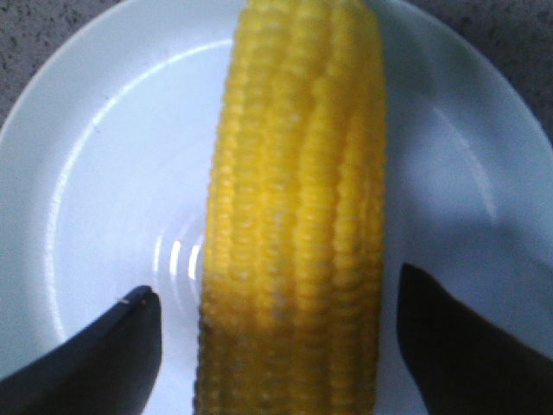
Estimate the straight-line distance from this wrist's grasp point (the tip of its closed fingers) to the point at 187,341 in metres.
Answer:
0.050

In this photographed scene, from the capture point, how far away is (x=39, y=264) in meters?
0.152

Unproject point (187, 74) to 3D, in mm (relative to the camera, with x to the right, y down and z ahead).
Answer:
(-29, -41, 142)

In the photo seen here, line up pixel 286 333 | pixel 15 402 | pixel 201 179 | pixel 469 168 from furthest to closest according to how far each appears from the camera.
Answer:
pixel 201 179
pixel 469 168
pixel 286 333
pixel 15 402

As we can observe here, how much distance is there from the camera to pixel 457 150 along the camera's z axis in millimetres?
125

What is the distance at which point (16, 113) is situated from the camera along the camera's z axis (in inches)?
5.41

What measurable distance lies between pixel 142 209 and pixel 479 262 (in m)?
0.111

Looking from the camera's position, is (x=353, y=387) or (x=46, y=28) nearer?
(x=353, y=387)

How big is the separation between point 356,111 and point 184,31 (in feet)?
0.222

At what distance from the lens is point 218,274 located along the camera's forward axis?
10.0 cm

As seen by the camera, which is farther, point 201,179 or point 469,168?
point 201,179

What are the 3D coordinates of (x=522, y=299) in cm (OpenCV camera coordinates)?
(7.4, 3.0, 12.7)

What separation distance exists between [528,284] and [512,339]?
2.05 inches

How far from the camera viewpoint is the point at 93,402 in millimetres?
78

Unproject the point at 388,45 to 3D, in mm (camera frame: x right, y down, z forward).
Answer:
(33, -44, 123)

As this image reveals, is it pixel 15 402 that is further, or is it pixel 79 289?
pixel 79 289

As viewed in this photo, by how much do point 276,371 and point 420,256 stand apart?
6.1cm

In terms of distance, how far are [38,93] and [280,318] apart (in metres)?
0.106

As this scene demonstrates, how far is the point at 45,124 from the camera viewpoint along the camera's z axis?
14.3cm

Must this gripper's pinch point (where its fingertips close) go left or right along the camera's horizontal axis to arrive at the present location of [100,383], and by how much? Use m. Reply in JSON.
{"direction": "left", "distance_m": 0.036}

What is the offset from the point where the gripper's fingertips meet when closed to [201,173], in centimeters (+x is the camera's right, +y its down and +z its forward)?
(-2.8, -4.0, 2.9)

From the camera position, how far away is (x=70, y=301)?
0.155 meters

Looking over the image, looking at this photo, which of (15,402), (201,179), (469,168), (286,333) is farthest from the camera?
(201,179)

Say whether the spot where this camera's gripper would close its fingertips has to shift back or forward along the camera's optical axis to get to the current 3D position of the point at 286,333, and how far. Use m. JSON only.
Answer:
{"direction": "back", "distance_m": 0.021}

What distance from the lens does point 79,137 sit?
14.9 centimetres

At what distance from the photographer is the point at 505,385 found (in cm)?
6.8

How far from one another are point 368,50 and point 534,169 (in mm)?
54
